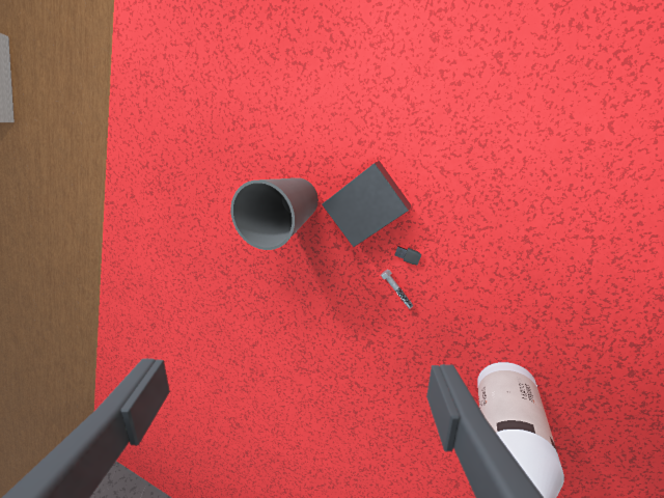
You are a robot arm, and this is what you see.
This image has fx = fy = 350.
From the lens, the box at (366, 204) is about 385 mm away.
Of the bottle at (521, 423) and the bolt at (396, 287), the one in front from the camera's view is the bottle.
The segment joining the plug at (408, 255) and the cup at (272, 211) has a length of 172 mm.
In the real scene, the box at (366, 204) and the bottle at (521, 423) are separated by 265 mm, point to point.
